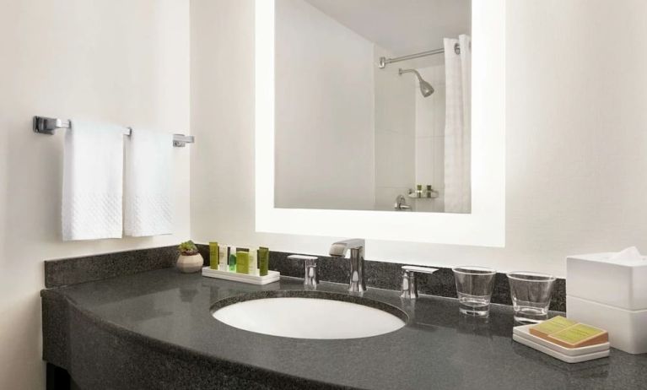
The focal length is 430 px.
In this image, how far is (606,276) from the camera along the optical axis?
776 millimetres

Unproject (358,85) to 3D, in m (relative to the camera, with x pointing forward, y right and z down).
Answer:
(1.40, 0.11, -0.35)

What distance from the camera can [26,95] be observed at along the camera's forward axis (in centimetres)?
125

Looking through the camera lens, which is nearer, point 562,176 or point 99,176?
point 562,176

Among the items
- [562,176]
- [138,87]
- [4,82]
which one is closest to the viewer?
[562,176]

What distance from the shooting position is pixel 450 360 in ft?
2.39

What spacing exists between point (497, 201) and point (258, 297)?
71cm

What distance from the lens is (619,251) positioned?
935mm

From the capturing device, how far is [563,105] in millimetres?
1006

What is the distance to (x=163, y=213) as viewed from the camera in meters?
1.52

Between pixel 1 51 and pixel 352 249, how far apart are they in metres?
1.12

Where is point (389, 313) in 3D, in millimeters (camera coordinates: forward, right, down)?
(1096, 167, 302)

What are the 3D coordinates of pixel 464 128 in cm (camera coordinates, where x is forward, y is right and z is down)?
(117, 38, -18)

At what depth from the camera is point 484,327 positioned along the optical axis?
910 millimetres

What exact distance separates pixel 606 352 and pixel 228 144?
132cm

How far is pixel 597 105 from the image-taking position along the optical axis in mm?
961

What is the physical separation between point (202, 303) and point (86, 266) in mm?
511

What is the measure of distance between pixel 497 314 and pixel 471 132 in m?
0.47

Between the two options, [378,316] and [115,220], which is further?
[115,220]

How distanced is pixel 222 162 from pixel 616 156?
49.2 inches

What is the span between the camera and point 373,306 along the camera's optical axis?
1.13m

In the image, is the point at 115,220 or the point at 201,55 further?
the point at 201,55

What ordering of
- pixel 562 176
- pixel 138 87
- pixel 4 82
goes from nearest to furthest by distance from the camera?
pixel 562 176 < pixel 4 82 < pixel 138 87
